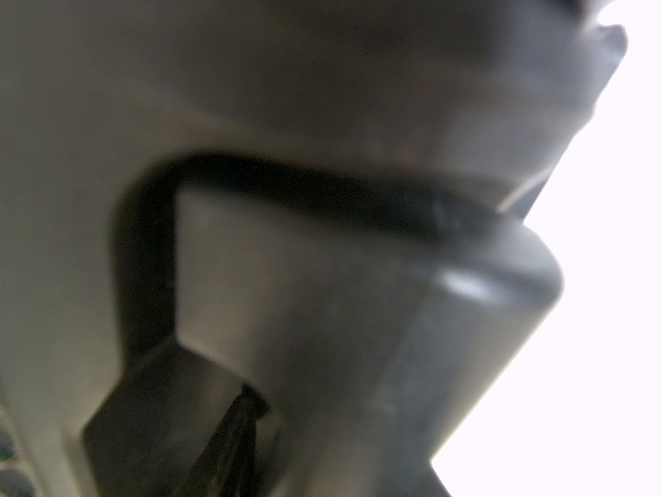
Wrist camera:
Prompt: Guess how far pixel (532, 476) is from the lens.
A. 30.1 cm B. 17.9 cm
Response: A.

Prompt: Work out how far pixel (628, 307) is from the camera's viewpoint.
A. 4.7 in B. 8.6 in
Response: B.

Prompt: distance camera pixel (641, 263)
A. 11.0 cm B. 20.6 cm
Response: B.

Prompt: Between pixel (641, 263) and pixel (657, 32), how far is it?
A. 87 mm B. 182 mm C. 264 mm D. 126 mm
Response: D.

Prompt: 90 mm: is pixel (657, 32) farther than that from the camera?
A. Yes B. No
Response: A.

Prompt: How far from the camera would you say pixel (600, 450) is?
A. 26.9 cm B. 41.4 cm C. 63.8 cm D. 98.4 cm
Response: A.

